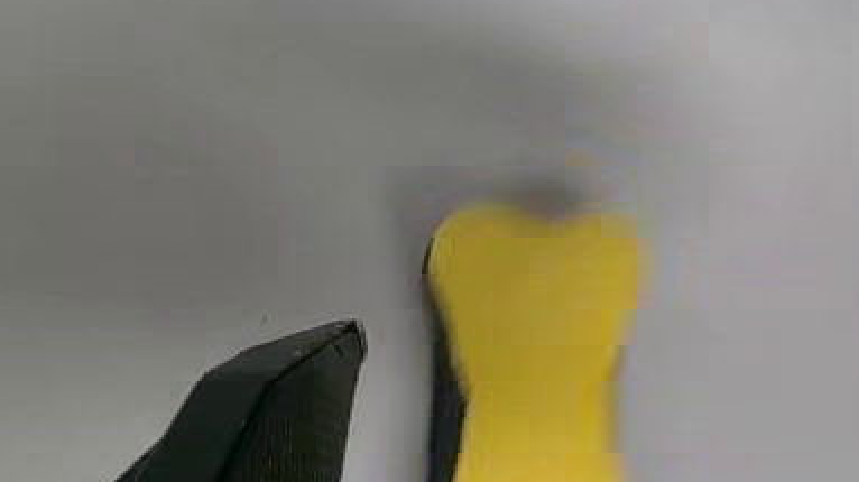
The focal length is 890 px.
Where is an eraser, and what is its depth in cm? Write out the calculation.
Location: (525, 411)
Opposite edges: (433, 414), (617, 418)
Size in pixels = √((617 − 433)² + (418 − 414)²) = 184 px
Actual size ≈ 3.5 cm
Distance = focal length × actual size / size in pixels = 890 × 3.5 / 184 = 16.9 cm
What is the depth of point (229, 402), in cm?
7.3
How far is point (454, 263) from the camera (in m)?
0.154
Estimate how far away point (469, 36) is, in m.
0.173
